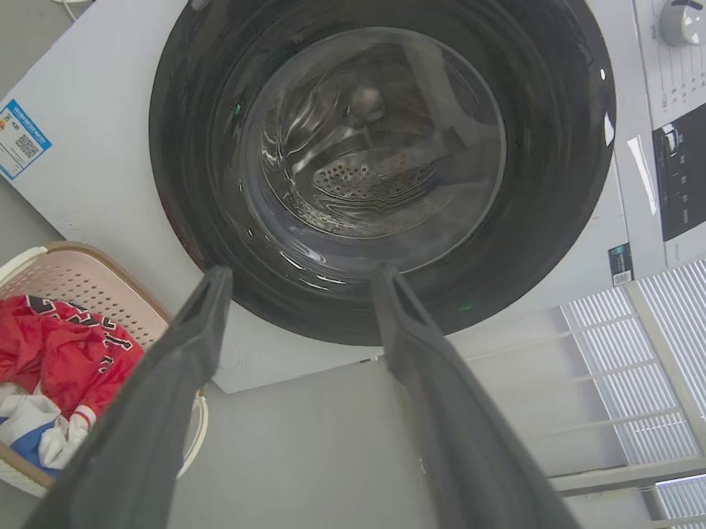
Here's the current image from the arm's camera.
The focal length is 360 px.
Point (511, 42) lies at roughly 334 millimetres from the camera.
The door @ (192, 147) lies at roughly 394 millimetres from the camera.
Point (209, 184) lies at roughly 425 millimetres from the camera.
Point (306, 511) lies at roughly 865 millimetres from the camera.
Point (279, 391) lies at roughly 935 millimetres from the camera.
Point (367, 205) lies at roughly 502 millimetres from the camera.
